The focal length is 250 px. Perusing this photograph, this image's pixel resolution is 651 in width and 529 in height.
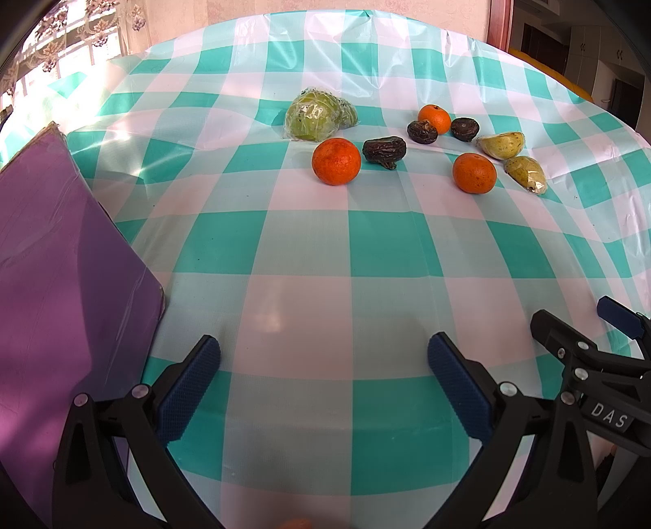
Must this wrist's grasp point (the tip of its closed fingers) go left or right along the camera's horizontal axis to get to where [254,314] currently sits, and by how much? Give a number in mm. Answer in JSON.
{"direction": "left", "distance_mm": 37}

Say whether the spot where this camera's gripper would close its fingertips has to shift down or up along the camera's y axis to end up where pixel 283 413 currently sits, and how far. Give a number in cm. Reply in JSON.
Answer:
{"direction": "down", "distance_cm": 2.9}

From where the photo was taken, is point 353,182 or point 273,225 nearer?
point 273,225

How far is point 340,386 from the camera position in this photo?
0.104m

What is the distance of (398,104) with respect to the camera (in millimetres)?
297

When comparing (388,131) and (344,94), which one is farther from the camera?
(344,94)

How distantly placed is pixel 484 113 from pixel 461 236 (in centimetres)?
27.9

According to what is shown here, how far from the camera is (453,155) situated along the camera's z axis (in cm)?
23.5

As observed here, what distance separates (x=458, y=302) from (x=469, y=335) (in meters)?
0.021

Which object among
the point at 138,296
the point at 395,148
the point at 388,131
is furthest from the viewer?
the point at 388,131

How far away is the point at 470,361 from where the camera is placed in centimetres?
7.9

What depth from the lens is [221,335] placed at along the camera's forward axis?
0.118m

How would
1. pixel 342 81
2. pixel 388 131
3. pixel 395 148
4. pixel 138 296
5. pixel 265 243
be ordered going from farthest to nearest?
pixel 342 81 > pixel 388 131 > pixel 395 148 > pixel 265 243 > pixel 138 296

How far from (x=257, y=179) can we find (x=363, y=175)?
9.0 centimetres

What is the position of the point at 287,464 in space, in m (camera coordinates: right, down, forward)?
(-0.016, 0.084, 0.081)

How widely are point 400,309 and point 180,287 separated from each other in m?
0.129

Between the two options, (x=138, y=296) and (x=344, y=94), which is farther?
(x=344, y=94)

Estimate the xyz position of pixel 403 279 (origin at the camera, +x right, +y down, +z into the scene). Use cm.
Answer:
(4.5, 0.7, 13.8)

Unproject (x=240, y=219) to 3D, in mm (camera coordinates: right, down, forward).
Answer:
(-60, -34, 170)

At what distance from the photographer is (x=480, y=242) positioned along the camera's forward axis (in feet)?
0.511

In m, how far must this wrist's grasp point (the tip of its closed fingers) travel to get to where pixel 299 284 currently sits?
0.029

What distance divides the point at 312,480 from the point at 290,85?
1.342 feet

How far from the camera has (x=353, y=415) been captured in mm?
95

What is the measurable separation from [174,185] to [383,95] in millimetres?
301

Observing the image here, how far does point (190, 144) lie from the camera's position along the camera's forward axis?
0.759 feet

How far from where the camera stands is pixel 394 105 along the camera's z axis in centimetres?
29.7

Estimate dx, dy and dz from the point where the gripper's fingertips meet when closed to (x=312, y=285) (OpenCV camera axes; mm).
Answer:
(-7, -25, 6)
